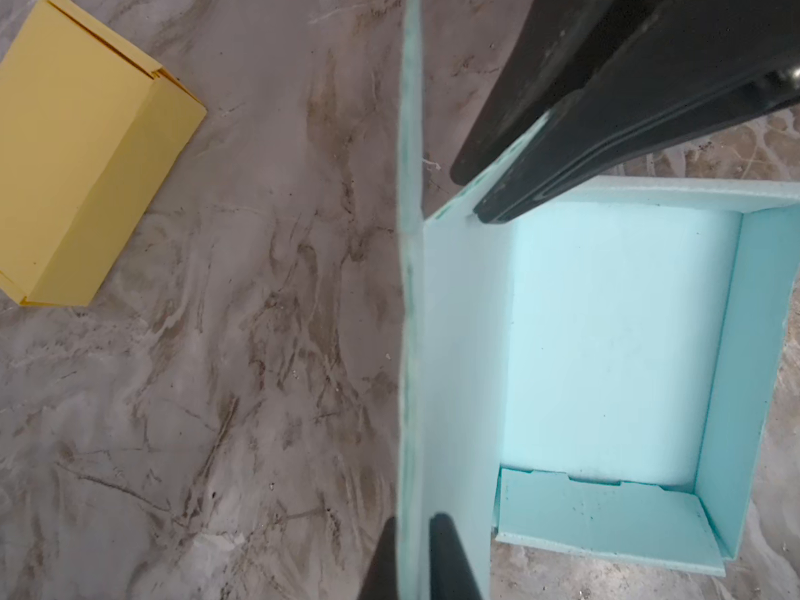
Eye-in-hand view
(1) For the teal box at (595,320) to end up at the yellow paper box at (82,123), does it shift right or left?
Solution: left
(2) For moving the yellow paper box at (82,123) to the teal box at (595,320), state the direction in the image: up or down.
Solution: down
